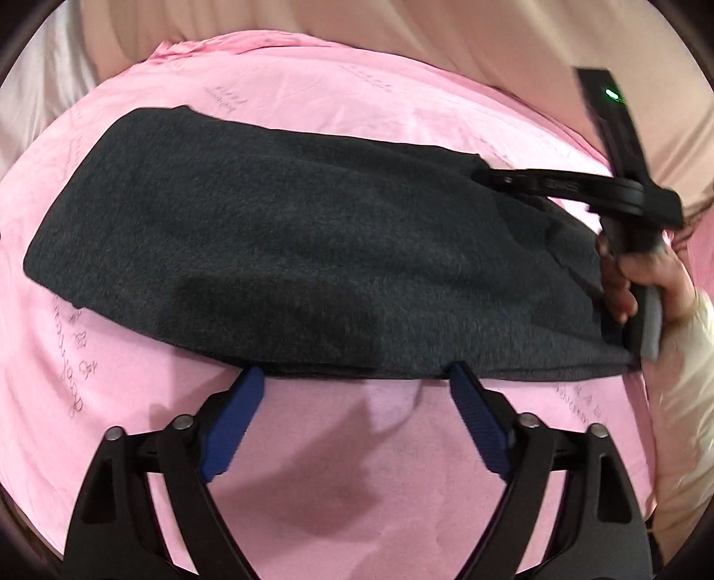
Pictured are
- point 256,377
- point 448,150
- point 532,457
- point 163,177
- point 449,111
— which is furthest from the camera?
point 449,111

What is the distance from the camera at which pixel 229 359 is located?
0.330 ft

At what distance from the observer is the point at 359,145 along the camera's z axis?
0.17 meters

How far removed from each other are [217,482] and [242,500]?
1.3cm

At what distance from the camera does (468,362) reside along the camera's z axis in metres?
0.12

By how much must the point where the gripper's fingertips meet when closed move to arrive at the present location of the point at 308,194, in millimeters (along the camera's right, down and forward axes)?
(-25, -87, 11)

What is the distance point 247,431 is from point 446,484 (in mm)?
91

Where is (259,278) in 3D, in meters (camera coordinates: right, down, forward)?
(-0.041, -0.005, 0.112)

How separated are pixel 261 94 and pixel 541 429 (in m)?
0.35

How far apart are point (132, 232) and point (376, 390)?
14.6cm

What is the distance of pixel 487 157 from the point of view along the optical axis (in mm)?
248

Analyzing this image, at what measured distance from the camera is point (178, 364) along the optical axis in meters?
0.10

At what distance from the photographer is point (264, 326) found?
0.332 ft

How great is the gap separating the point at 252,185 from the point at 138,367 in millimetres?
110

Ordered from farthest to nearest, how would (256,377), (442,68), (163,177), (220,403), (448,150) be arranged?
(442,68) > (448,150) > (163,177) > (256,377) > (220,403)

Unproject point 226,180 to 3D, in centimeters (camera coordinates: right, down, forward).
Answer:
(-7.1, -6.0, 13.1)

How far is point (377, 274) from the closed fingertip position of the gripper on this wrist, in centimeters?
4.3

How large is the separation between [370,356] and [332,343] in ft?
0.05

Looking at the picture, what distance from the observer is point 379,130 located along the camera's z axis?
22.4 centimetres

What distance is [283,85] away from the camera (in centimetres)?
25.3

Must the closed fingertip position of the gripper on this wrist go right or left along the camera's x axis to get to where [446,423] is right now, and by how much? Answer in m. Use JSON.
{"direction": "right", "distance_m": 0.042}

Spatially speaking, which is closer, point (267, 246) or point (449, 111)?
point (267, 246)

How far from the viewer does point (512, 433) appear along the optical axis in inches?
2.52

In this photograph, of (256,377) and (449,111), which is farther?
(449,111)

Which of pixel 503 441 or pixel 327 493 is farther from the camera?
pixel 327 493

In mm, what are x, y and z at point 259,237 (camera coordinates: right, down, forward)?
(-45, -25, 124)

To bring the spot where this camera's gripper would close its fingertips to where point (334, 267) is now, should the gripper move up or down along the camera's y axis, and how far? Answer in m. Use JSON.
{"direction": "up", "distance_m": 0.045}
